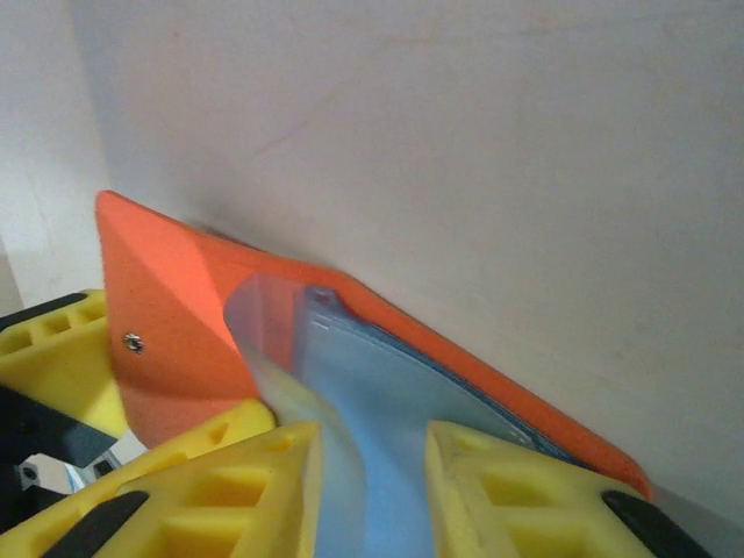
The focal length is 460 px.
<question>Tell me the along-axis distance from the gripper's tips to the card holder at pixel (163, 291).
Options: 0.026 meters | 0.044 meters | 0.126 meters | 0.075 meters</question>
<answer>0.044 meters</answer>
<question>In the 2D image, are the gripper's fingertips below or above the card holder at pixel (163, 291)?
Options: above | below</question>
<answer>below</answer>
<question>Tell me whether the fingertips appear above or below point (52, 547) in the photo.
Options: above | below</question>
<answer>above</answer>
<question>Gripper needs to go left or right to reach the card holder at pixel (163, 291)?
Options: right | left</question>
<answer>left</answer>
